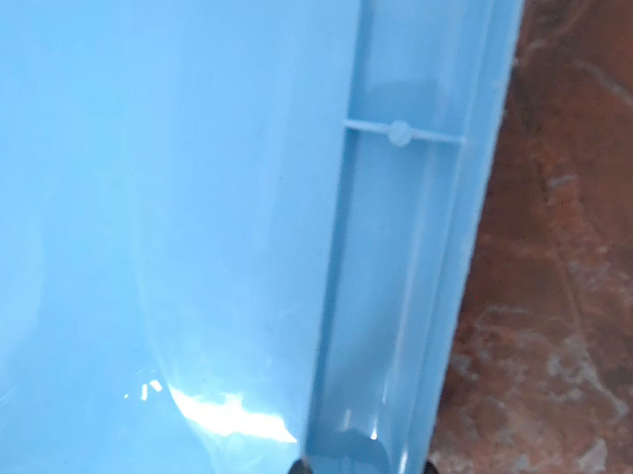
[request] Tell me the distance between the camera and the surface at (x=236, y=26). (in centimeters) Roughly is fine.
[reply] 8 cm from the camera.
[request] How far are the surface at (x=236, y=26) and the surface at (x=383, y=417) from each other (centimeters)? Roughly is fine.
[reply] My estimate is 8 cm.
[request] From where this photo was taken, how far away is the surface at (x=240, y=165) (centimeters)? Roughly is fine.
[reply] The surface at (x=240, y=165) sits about 9 cm away.
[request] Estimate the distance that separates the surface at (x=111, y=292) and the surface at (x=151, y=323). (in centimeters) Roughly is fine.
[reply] About 1 cm apart.
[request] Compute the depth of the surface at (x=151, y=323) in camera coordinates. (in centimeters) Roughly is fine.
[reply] Estimated at 10 cm.
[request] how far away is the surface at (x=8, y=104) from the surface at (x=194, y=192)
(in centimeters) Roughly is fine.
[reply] Best guess: 4 cm.
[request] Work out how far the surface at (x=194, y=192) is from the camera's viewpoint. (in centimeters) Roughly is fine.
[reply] 9 cm.
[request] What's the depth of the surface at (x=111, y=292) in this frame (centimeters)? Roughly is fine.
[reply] Close to 10 cm.
